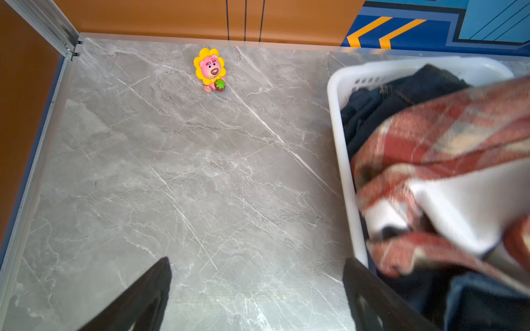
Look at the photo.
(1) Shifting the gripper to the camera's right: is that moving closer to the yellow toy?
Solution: No.
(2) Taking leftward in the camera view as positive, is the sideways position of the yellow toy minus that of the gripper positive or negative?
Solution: Positive.
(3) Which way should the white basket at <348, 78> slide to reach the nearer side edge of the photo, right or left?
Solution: Right.
